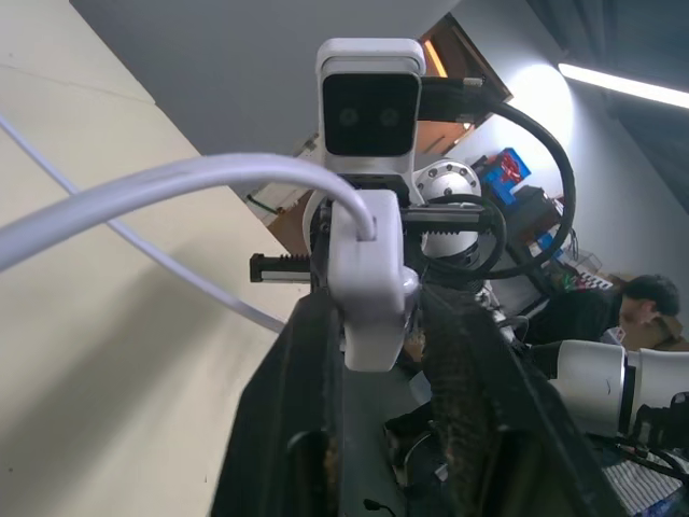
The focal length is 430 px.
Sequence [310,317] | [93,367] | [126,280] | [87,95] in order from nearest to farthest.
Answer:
1. [310,317]
2. [93,367]
3. [126,280]
4. [87,95]

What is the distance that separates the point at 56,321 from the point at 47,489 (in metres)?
0.087

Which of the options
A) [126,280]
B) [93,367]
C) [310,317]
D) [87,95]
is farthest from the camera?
[87,95]

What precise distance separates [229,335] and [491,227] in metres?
0.240

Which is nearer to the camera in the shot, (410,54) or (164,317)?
(410,54)

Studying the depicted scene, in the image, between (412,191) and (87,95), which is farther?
(87,95)

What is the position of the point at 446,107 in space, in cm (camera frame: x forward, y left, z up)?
(18.6, -4.5, 6.7)

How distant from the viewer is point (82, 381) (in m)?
0.216

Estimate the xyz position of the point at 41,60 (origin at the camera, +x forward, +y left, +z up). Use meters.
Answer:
(0.393, 0.285, 0.188)

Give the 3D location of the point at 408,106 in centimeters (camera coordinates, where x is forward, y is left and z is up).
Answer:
(17.4, -2.6, 6.4)

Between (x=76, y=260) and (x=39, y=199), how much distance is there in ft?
0.158

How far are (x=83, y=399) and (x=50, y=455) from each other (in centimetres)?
3.2

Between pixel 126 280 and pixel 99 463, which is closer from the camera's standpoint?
pixel 99 463

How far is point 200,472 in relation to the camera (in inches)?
9.39

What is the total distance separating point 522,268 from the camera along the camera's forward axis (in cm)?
25.3

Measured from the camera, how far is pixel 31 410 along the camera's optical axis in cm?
18.7

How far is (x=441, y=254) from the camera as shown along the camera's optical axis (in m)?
0.311

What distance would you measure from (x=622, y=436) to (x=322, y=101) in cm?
29.4

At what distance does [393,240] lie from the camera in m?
0.092

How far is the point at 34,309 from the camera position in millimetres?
219

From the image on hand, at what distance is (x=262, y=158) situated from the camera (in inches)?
2.83

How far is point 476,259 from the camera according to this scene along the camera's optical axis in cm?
32.2

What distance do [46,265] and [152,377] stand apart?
0.291 ft
